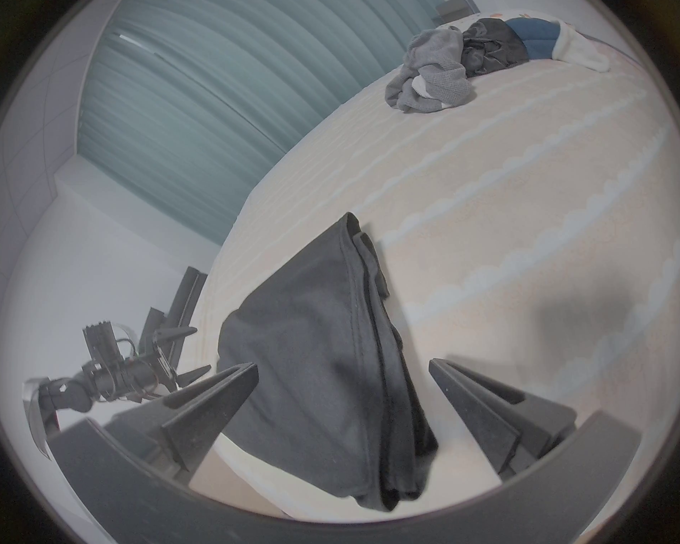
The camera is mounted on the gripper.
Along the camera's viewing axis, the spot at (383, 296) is 143 millimetres out.
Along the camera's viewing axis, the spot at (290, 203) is 422 millimetres out.
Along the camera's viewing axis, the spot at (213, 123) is 1060 millimetres out.
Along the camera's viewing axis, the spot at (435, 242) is 138 millimetres out.
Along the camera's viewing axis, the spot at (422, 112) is 235 millimetres out.
